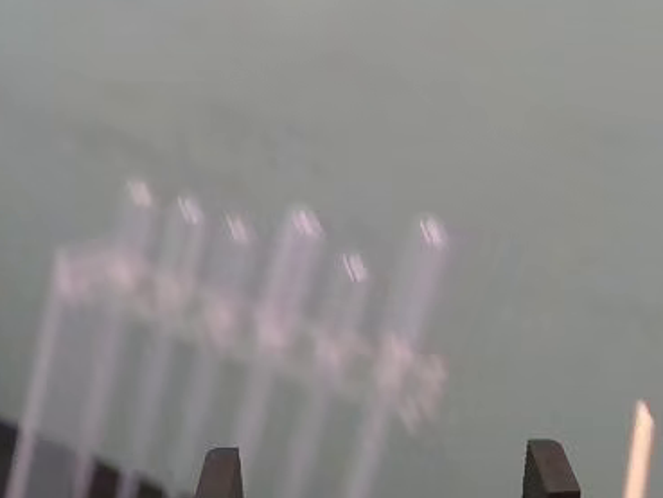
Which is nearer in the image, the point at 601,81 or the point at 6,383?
the point at 601,81

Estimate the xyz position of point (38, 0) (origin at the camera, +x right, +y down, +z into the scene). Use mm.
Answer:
(-311, -264, 741)

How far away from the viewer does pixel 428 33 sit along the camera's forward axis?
64.4cm

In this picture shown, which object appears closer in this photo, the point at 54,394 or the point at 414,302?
the point at 414,302

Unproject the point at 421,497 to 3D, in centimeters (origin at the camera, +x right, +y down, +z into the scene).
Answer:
(9.0, 24.7, 71.3)

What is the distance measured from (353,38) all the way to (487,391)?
35.9 cm

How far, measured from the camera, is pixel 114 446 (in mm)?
716

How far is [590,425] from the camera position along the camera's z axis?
0.659 metres

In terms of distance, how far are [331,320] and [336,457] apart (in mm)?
453

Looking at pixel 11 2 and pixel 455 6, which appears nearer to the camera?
pixel 455 6

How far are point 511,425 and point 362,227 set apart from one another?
23.7 cm

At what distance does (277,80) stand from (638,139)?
1.109 feet

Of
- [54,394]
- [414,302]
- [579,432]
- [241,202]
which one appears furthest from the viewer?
[241,202]

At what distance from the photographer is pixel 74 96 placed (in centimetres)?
74.7

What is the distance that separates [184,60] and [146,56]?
42 millimetres

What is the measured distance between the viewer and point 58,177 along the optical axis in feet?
2.516

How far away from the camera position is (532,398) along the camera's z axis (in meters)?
0.669

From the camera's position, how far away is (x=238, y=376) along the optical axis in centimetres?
70.9

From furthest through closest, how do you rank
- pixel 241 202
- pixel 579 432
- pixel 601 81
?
1. pixel 241 202
2. pixel 579 432
3. pixel 601 81

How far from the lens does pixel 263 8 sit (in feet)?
2.233

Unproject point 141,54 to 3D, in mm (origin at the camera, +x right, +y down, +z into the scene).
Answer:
(-195, -200, 721)

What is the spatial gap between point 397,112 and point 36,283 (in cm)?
44.6

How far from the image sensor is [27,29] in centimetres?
75.0
